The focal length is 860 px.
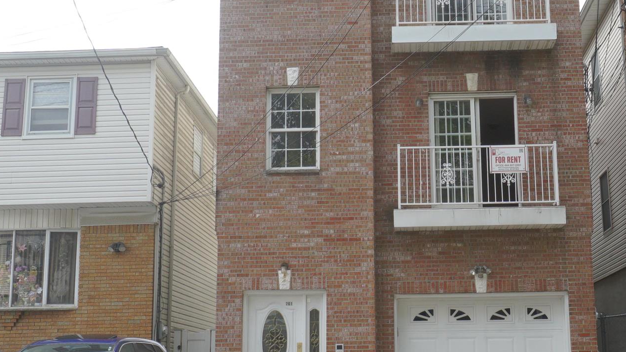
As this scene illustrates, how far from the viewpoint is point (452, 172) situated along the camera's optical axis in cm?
1381

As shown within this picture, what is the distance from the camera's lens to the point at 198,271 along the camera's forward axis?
19280 millimetres

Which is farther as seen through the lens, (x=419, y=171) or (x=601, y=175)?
(x=601, y=175)

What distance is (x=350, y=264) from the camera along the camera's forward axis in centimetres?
1341

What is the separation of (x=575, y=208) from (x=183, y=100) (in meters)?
8.83

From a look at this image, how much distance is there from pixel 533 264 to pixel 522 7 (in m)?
4.26

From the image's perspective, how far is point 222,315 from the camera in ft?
44.6

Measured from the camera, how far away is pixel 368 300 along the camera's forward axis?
13.3 m

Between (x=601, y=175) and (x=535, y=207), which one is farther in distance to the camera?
(x=601, y=175)

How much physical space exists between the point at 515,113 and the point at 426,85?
5.06 ft

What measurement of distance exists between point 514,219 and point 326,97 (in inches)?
144

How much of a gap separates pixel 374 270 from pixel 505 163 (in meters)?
2.67

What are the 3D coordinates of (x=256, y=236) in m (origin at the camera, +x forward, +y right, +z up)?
(13.78, -0.86, -0.96)

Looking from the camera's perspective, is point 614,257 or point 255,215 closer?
point 255,215

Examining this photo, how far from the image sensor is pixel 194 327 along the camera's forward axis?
62.0 ft

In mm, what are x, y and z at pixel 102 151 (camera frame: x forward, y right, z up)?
(16072, -3759, 434)

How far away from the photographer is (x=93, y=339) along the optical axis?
1218 centimetres

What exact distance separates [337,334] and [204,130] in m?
8.49

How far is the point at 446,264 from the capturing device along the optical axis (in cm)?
1350

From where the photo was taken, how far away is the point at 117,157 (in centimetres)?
1599

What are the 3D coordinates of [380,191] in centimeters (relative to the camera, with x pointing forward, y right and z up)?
(1392, 113, -25)
